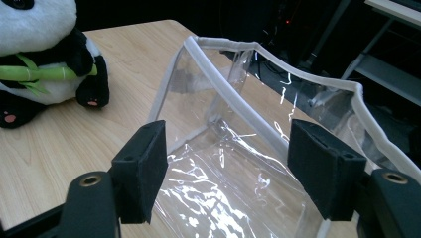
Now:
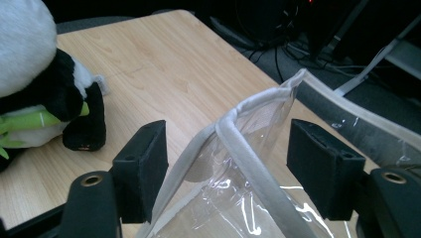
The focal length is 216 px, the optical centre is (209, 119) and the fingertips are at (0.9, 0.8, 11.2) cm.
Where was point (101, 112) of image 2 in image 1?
[106, 79]
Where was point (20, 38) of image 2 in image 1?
[55, 6]
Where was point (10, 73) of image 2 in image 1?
[47, 30]
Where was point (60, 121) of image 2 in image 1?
[76, 76]
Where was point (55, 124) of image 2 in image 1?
[72, 79]
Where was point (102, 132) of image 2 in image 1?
[107, 92]
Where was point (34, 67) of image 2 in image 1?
[62, 29]
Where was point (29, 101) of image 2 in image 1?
[55, 58]
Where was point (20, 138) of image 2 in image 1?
[45, 89]
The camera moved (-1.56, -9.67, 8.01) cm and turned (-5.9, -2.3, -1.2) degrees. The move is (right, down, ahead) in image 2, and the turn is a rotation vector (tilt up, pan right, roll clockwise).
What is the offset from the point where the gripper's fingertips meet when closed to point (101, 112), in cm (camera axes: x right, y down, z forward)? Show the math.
In image 1: (106, 79)
Lens distortion: small
With the camera's turn undone = (106, 79) rotated by (5.9, 2.3, 1.2) degrees = (115, 54)
Parallax in y = 54 − 112 = -58 px
Pixels from centre = 54 − 119 = -65 px
Depth = (focal length × move down − pixels from centre × move ahead) ÷ parallax = (216 × (-9.67) − (-65) × 8.01) ÷ (-58) = (-2088.72 − (-520.65)) ÷ (-58) = -1568.07 ÷ (-58) = 27.0 cm
Right of the camera = (x − centre x) × depth ÷ focal length = (101 − 209) × 27.0 ÷ 216 = -13.5 cm
Down from the camera = (y − centre y) × depth ÷ focal length = (112 − 119) × 27.0 ÷ 216 = -0.9 cm
Offset = (right, down, depth) − fingertips = (-13.5, -0.9, 27.0) − (0.9, 0.8, 11.2) = (-14.4, -1.7, 15.8) cm
Would closing now pinch that exact spot? no
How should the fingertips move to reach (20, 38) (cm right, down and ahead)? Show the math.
In image 1: (55, 6)
Lens distortion: small
With the camera's turn undone = (55, 6) rotated by (5.9, 2.3, 1.2) degrees = (61, -24)
Parallax in y = -24 − 38 = -62 px
Pixels from centre = -24 − 119 = -143 px
Depth = (focal length × move down − pixels from centre × move ahead) ÷ parallax = (216 × (-9.67) − (-143) × 8.01) ÷ (-62) = (-2088.72 − (-1145.43)) ÷ (-62) = -943.29 ÷ (-62) = 15.2 cm
Right of the camera = (x − centre x) × depth ÷ focal length = (20 − 209) × 15.2 ÷ 216 = -13.3 cm
Down from the camera = (y − centre y) × depth ÷ focal length = (38 − 119) × 15.2 ÷ 216 = -5.7 cm
Offset = (right, down, depth) − fingertips = (-13.3, -5.7, 15.2) − (0.9, 0.8, 11.2) = (-14.2, -6.5, 4.0) cm
Would closing now pinch that exact spot? no
